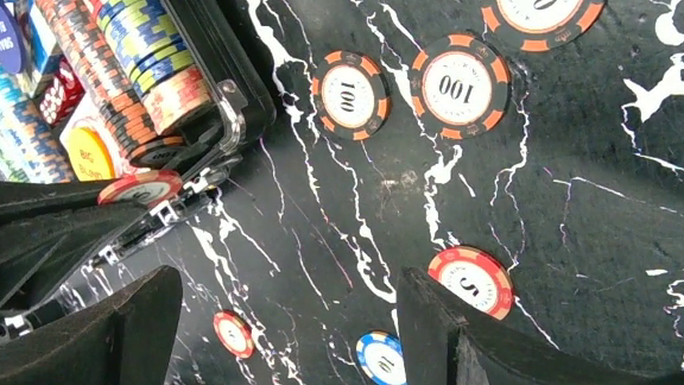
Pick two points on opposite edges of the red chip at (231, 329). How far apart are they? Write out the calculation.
Real size: about 4.1 cm
Edge pixels: (217, 313), (252, 355)
Apparent size = sqrt((252 - 217)^2 + (355 - 313)^2) = 55 px
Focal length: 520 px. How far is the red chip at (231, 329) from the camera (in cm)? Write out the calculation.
Distance from the camera = focal length * real size / apparent size = 520 * 4.1 / 55 = 38.8 cm
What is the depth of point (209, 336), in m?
0.416
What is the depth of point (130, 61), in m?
0.237
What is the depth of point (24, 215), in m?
0.217
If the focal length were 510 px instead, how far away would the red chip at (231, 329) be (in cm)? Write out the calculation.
Distance from the camera = focal length * real size / apparent size = 510 * 4.1 / 55 = 38.0 cm
